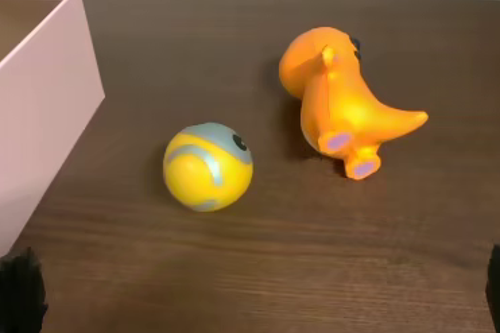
If a tool sweeps the orange dinosaur rightward in the camera image, does the orange dinosaur get closer to the yellow ball?
[A] no
[B] yes
=> A
After a top-bottom mirror of this image, would the orange dinosaur sit in the left or right half?
[A] left
[B] right
=> B
